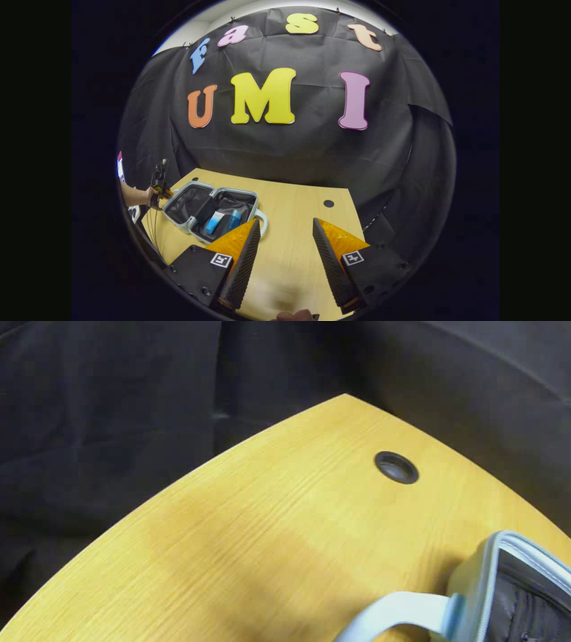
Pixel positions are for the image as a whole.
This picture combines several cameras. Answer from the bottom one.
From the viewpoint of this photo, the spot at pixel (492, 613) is 133 mm away.
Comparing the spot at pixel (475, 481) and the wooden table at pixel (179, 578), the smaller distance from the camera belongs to the wooden table at pixel (179, 578).
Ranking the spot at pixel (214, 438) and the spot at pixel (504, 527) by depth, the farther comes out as the spot at pixel (214, 438).
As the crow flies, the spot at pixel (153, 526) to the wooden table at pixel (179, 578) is 52 mm.
